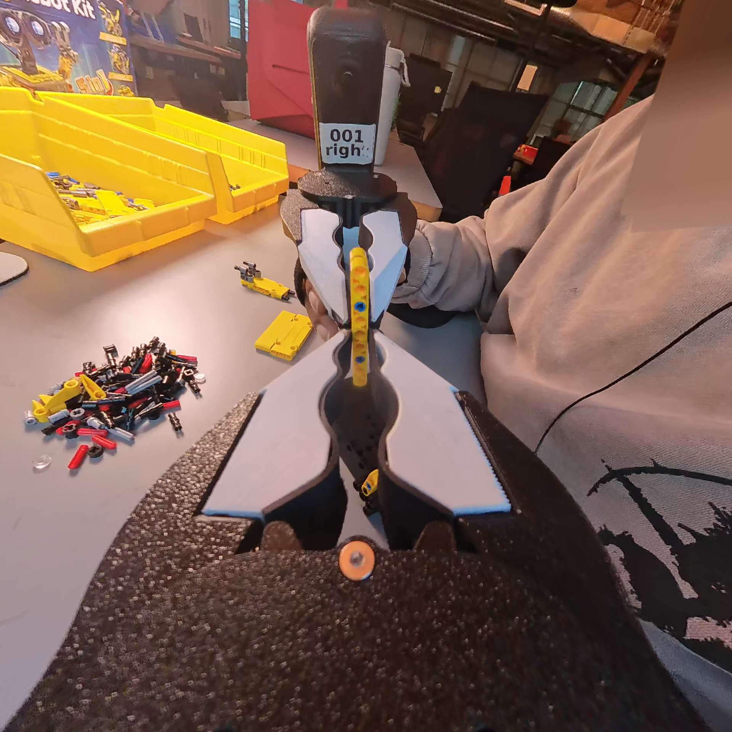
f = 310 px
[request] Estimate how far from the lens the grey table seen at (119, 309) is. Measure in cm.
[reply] 30.6 cm from the camera.
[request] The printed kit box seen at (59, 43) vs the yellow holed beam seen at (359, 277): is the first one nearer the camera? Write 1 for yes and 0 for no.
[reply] 0
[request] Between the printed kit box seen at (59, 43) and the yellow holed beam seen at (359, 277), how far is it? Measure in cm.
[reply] About 69.6 cm apart.
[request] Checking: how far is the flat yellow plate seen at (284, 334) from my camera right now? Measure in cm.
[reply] It's roughly 32.6 cm from the lens.
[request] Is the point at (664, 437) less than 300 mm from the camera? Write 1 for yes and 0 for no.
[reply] 1
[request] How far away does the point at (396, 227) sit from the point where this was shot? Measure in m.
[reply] The depth is 0.200 m.
